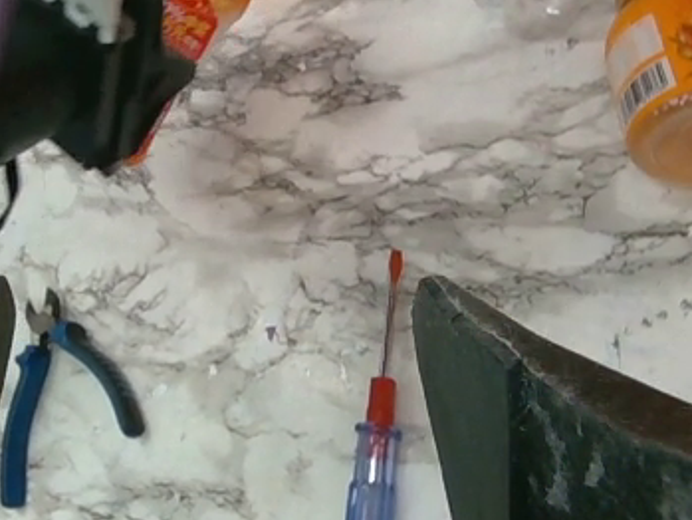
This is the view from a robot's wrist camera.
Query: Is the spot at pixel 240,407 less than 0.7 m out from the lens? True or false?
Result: True
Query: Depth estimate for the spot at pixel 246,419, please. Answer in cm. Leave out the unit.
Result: 46.5
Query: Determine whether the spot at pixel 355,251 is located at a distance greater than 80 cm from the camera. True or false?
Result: False
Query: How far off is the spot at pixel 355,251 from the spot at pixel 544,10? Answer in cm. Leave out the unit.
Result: 18.2
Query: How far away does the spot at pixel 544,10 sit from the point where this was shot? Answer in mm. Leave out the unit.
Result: 472
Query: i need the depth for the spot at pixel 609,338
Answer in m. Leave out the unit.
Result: 0.393
